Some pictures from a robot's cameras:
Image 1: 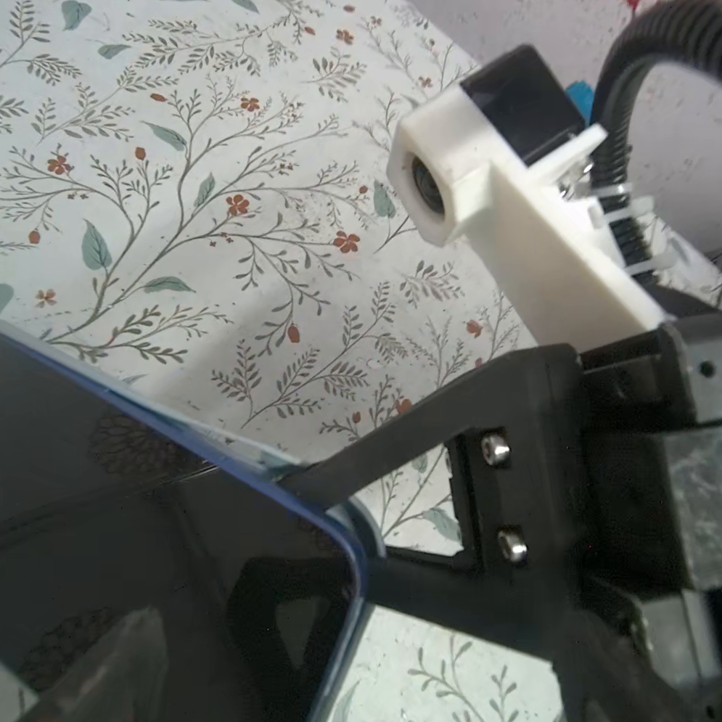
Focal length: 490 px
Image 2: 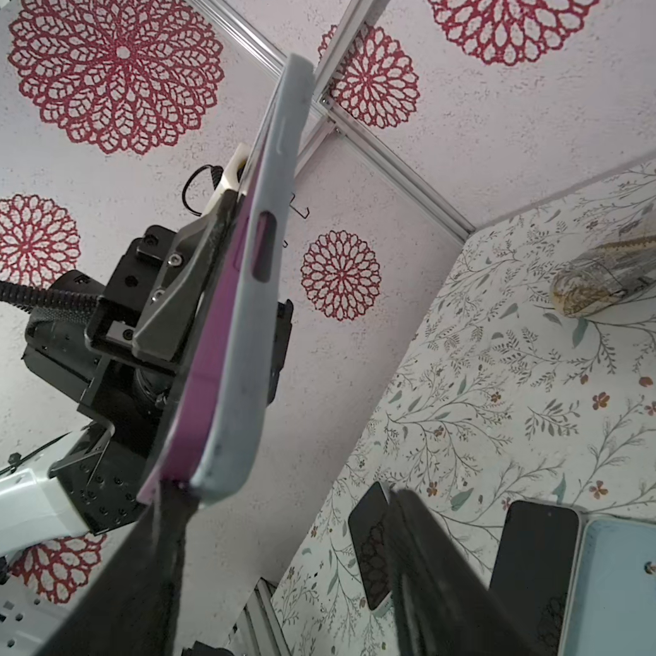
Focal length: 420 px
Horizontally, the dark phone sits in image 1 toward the left.
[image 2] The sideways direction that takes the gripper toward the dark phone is right.
